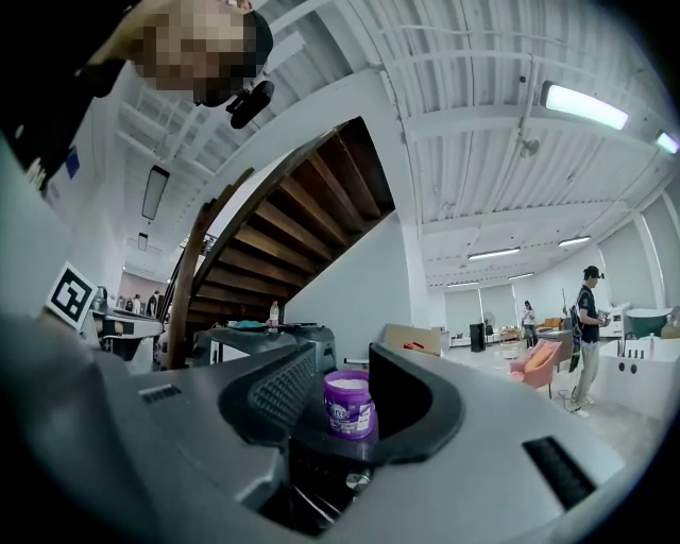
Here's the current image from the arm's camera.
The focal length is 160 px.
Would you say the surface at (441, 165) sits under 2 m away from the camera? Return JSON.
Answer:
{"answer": true}
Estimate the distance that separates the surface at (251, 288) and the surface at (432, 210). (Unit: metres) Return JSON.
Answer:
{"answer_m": 2.56}
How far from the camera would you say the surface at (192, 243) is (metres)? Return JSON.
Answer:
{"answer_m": 1.31}
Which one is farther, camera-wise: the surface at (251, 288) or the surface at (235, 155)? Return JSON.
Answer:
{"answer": "surface at (251, 288)"}
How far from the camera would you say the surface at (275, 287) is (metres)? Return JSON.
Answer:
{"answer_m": 2.01}
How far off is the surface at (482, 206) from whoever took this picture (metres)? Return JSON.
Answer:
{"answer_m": 1.79}
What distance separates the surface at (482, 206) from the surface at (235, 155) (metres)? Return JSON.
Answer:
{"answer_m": 3.00}
